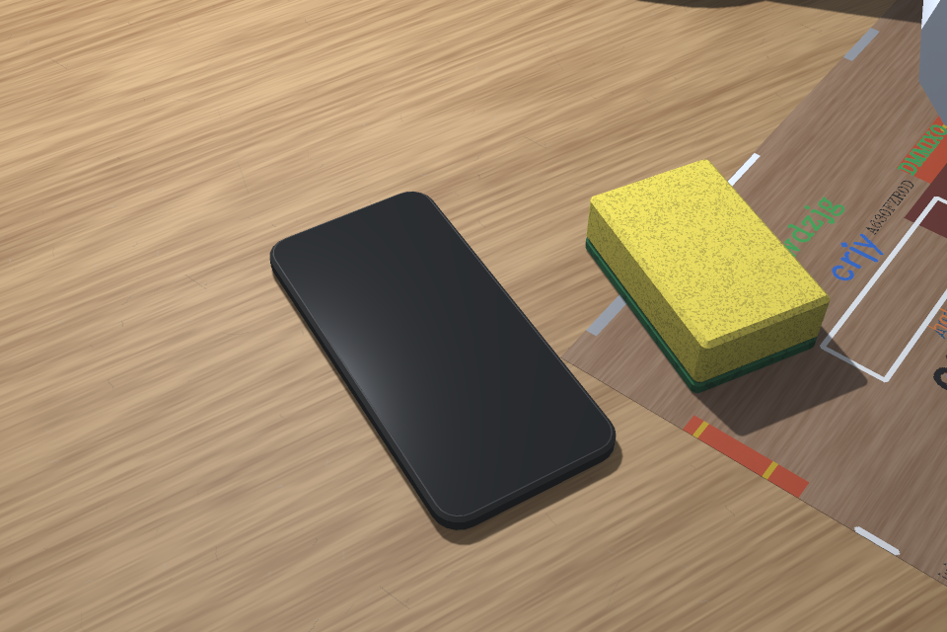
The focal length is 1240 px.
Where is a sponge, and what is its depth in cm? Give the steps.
Location: (704, 275)
Edges: (640, 181), (774, 363)
Size in pixels = sqrt((774 - 640)^2 + (363 - 181)^2) = 226 px
Actual size ≈ 9.2 cm
Distance = focal length * actual size / size in pixels = 1240 * 9.2 / 226 = 50.5 cm
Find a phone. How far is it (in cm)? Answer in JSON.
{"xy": [441, 359], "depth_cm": 47.3}
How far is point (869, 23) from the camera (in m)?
0.629
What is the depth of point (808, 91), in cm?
59.3
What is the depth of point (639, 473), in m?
0.450
